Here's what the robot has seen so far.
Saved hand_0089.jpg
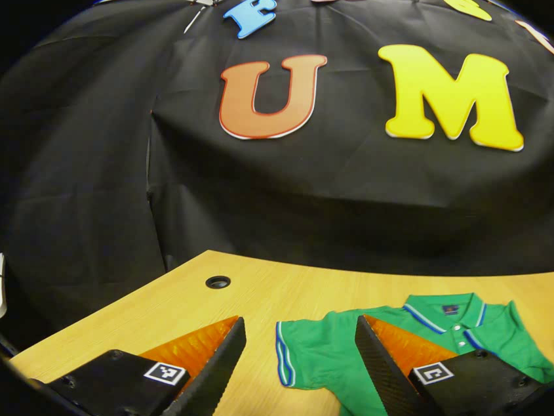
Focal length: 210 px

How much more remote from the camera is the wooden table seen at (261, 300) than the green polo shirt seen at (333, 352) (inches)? Roughly 5.5 inches farther from the camera.
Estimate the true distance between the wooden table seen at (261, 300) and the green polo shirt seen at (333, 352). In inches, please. About 6.8 inches, straight-line.
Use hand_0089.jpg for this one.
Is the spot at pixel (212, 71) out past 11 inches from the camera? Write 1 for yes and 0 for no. 1
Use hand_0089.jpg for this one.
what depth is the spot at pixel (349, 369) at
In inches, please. Close to 6.7 inches.
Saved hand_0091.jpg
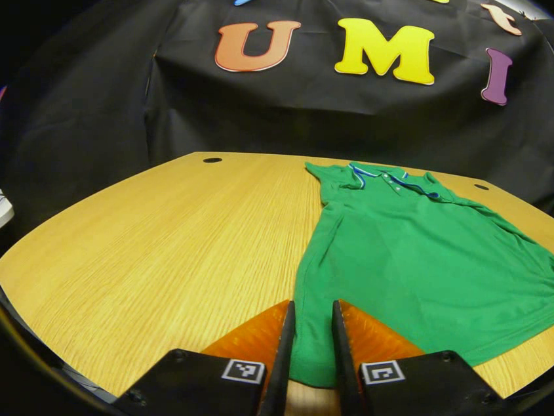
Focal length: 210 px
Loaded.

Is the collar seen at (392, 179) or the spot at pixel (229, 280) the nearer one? the spot at pixel (229, 280)
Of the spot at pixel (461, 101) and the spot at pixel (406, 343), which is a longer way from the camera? The spot at pixel (461, 101) is deeper.
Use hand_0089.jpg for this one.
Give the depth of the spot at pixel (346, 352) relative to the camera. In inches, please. The camera is 8.0 inches from the spot at pixel (346, 352).
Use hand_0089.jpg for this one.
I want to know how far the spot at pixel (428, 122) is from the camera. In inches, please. 12.1 inches or so.
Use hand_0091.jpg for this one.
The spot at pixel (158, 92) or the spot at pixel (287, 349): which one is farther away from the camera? The spot at pixel (158, 92) is the farther one.
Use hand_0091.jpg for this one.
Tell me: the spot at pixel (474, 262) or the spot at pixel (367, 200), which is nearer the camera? The spot at pixel (474, 262) is nearer.
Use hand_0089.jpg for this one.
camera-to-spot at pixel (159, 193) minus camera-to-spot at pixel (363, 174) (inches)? The spot at pixel (159, 193) sits 10.8 inches further back.
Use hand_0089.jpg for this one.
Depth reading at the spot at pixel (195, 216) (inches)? It's about 25.2 inches away.
